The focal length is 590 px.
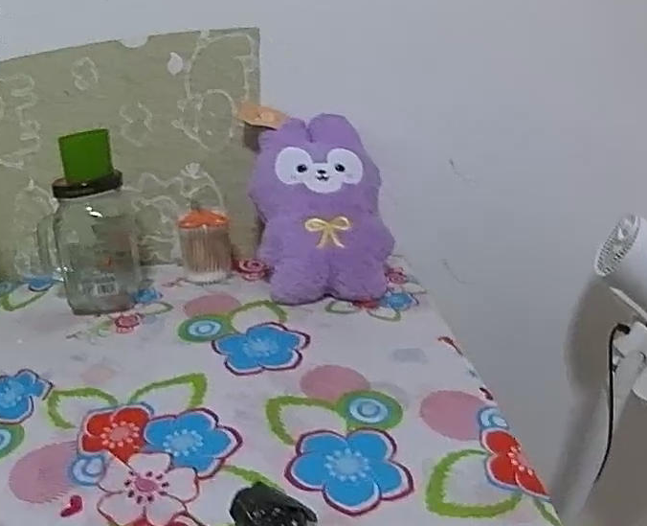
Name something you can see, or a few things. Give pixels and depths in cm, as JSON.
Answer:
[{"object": "desk", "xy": [335, 381], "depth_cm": 45.2}]

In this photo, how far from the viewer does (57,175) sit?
66.1cm

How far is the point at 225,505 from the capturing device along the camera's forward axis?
32.0 centimetres

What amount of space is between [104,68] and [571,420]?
33.25 inches

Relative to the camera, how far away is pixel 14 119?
628mm

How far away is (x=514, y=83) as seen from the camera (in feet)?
2.287

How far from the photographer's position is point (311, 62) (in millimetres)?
663

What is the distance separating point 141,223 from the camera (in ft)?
2.286

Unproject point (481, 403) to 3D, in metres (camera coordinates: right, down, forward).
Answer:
(0.123, 0.102, 0.431)

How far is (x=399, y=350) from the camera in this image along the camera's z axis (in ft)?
1.661

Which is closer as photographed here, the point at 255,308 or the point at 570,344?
the point at 255,308

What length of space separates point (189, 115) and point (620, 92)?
1.828 ft

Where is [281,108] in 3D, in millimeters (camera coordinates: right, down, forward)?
(-43, -182, 676)

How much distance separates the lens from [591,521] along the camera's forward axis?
99.7 centimetres

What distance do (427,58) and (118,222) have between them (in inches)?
15.83

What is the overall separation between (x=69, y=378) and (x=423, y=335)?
1.033 ft

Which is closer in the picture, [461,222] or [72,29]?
[72,29]

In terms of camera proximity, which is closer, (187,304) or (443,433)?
(443,433)
